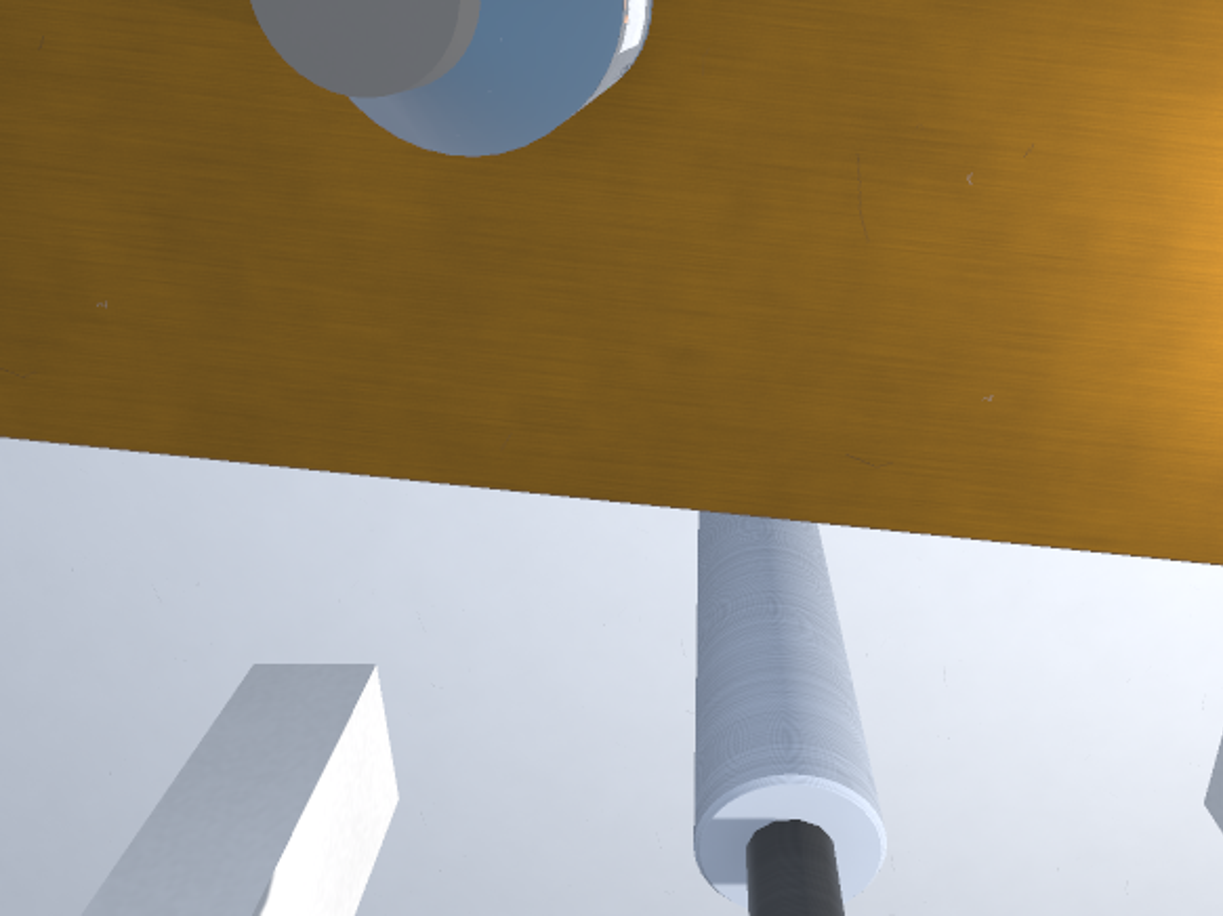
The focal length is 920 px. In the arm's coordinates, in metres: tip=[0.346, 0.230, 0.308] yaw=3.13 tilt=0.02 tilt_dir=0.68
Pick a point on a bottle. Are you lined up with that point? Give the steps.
Bottle: pixel (421, 3)
Going straight down, the gripper lands at: (730, 207)
Gap right in the picture ≈ -0.050 m
Gap up in the picture ≈ 0.066 m
Picture right, in the arm's axes = (cos(yaw), sin(yaw)) = (cos(3.13), sin(3.13)) = (-1.000, 0.012)
Picture up, in the arm's axes = (-sin(yaw), cos(yaw)) = (-0.012, -1.000)
Move = gap right × picture right + gap up × picture up = -0.050 × (-1.000, 0.012) + 0.066 × (-0.012, -1.000) = (0.049, -0.067) m
Target = tip + move = (0.346, 0.230) + (0.049, -0.067) = (0.395, 0.163) m
Distance to move = √(0.049² + (-0.067)²) = 0.083 m
Lined up (within 0.02 m)? 0.083 ≥ 0.02, so no
